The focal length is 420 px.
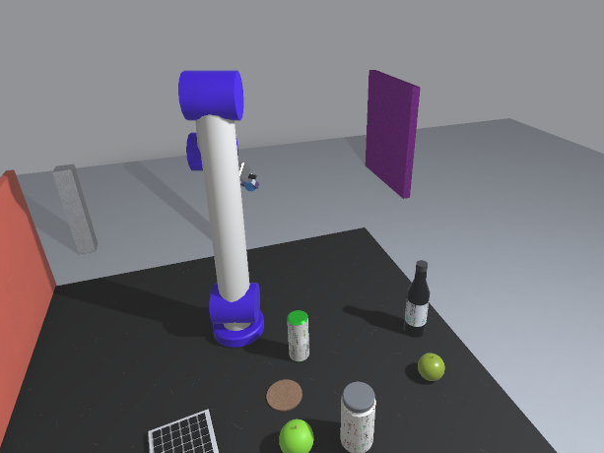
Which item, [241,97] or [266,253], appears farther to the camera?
[266,253]

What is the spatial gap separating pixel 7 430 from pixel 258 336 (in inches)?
22.83

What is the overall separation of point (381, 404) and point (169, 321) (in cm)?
65.4

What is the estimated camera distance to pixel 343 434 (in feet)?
2.953

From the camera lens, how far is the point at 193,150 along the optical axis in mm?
1140

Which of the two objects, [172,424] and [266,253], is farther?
[266,253]

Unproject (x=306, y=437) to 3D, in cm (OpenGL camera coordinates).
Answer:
(1.2, -43.0, -88.7)

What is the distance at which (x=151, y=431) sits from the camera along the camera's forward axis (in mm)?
970

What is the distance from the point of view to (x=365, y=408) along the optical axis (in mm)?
838

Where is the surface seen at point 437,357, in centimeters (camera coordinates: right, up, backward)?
(33.7, -32.5, -104.0)

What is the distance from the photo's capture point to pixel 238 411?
101.6cm

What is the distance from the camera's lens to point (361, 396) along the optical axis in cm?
85.9

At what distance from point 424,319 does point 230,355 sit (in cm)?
53.3

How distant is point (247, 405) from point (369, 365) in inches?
12.50

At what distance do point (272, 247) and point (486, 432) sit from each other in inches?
36.69

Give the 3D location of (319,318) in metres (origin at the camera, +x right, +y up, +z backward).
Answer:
(0.054, -0.272, -1.265)

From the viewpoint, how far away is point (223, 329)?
1.197 meters

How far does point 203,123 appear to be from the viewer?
3.061 ft

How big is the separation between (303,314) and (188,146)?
53.9cm

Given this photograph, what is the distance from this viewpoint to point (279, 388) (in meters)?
1.057
